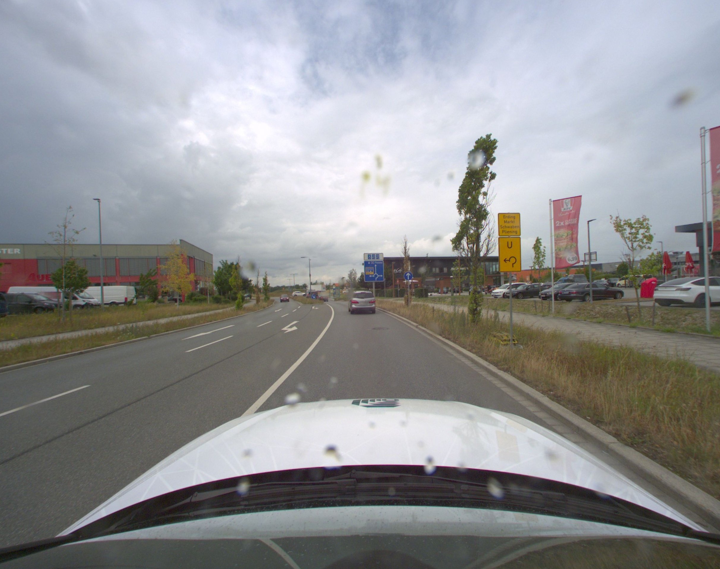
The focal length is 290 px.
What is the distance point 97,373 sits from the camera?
650 centimetres

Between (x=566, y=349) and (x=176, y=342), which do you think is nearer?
(x=566, y=349)

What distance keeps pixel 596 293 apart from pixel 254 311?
29.1m

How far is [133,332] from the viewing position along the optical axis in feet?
40.2

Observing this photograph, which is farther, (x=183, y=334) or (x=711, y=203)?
(x=183, y=334)

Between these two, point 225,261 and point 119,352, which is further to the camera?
point 225,261

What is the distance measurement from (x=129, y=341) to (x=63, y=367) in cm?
412

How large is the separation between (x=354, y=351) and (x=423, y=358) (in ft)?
5.98

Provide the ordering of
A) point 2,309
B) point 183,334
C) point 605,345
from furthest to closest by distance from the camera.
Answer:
point 2,309 → point 183,334 → point 605,345

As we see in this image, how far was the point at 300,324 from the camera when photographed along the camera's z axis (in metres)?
14.6

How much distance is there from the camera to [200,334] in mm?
12869

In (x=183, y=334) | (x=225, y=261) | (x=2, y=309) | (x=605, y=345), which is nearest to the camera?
(x=605, y=345)

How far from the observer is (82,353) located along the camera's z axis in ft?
30.7

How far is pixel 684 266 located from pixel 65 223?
63911 mm

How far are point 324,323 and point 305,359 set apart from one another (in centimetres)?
748

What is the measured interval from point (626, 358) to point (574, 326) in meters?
4.78

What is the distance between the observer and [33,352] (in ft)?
30.8

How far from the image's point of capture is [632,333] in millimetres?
7449

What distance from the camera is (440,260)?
256 feet

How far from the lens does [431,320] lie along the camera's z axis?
11.6 metres

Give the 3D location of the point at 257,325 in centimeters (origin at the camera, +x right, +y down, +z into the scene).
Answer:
(-524, 210, 1512)

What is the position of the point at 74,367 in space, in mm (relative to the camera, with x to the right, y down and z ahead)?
(-6977, 2015, 7357)

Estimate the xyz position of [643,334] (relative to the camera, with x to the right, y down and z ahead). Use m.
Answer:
(7.47, 1.30, 7.27)
